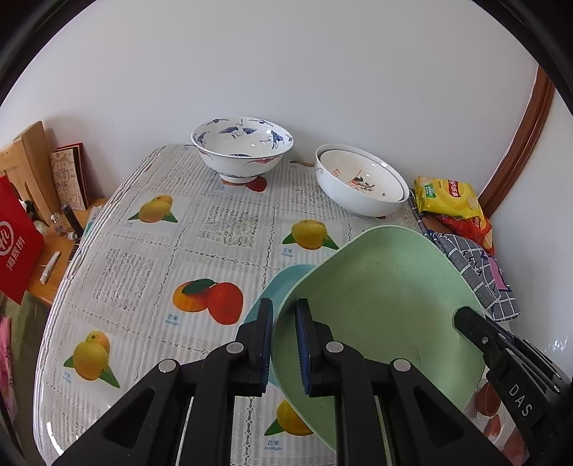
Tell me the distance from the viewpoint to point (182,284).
approx. 24.4 centimetres
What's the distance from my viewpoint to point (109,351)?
approx. 16.9 centimetres
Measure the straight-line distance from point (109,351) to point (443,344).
approx. 32.2 centimetres
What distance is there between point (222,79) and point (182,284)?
approx. 40.4 centimetres
